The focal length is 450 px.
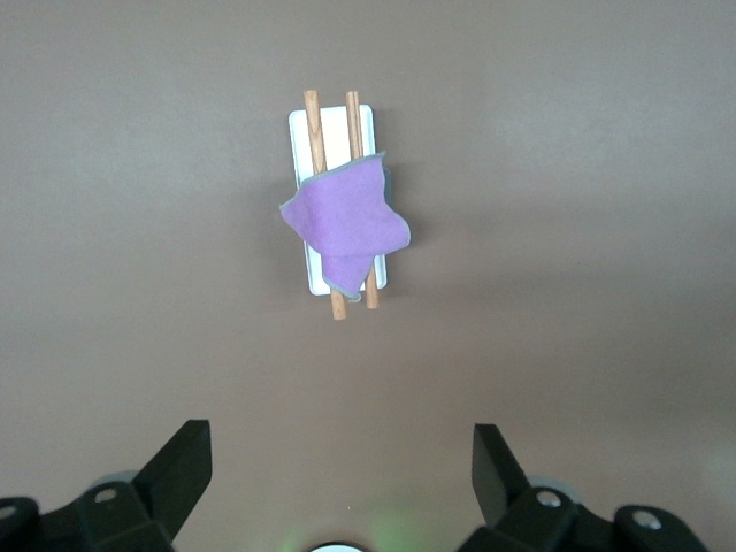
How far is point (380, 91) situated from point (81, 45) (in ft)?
1.205

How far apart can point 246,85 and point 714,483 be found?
0.941 m

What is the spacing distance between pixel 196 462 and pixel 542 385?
0.627 metres

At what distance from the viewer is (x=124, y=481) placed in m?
0.117

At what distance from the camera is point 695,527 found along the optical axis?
29.34 inches

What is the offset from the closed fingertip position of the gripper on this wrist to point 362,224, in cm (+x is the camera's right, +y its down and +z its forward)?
(0.1, -12.3, 31.7)

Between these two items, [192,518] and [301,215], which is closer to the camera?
[301,215]

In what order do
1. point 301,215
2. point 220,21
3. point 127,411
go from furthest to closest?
point 127,411 → point 220,21 → point 301,215

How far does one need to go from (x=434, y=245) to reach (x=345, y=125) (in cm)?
19.7

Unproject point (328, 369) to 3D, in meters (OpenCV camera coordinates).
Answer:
(-0.063, 0.128, 0.645)

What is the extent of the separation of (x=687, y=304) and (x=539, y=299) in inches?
8.99

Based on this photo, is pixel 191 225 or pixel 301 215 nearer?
pixel 301 215

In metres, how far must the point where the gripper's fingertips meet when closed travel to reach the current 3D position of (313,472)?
0.569

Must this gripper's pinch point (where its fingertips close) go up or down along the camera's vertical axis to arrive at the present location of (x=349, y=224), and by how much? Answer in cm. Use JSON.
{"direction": "up", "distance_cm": 12.2}

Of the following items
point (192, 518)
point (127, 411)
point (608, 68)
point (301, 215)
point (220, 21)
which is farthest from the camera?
point (192, 518)

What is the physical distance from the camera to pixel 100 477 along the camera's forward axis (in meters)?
0.657

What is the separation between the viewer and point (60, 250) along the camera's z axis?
585 mm

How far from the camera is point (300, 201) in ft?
1.571

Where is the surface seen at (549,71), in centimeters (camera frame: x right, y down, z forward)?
(23.2, -27.3, 57.7)

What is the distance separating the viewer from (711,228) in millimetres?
636

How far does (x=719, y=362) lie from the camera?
682mm

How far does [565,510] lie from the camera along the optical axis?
0.101 meters

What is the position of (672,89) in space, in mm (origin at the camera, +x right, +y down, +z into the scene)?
(402, -257, 591)

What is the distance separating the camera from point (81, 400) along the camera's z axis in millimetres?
631

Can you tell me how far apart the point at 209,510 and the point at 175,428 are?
0.478 feet

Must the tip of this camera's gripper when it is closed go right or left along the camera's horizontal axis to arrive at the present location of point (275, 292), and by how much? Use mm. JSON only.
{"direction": "left", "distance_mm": 123}

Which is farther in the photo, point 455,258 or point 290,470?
point 290,470
